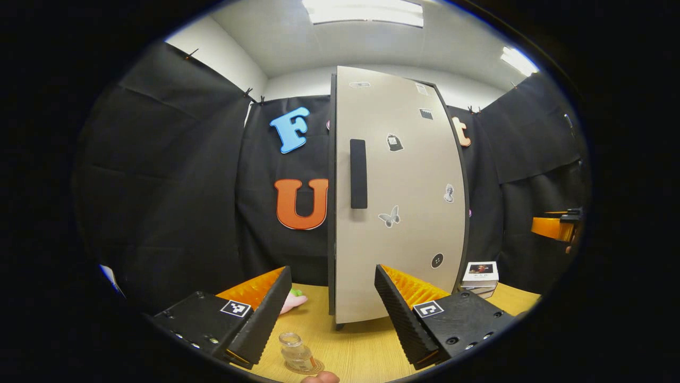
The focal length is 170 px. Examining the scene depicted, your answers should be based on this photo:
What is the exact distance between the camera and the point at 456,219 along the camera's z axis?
0.357m

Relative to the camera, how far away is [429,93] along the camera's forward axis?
41.2 centimetres

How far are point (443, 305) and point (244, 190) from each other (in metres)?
0.968

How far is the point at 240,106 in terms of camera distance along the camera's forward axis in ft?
2.742

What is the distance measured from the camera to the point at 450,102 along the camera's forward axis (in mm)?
1109

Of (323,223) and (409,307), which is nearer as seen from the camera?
(409,307)

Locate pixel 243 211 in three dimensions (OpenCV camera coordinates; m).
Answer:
(-0.513, 0.122, 0.819)

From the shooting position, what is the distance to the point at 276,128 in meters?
0.915

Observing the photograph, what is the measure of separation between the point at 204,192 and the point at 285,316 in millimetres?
715

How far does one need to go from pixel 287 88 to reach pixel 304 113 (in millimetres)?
902

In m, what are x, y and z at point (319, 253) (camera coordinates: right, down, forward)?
(-0.085, 0.332, 0.762)

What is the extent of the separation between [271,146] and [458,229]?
3.193ft

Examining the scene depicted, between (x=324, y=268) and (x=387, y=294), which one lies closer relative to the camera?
(x=387, y=294)

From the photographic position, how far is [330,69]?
1408mm

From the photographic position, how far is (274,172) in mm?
862

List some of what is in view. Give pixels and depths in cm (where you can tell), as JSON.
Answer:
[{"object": "round coaster", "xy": [317, 367]}, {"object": "table", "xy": [361, 350]}, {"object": "small clear glass bottle", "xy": [296, 352]}, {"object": "pink soft toy", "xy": [292, 302], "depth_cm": 43.8}]

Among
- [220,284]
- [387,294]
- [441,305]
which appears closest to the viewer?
[441,305]

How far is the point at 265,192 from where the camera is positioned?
83.8 centimetres
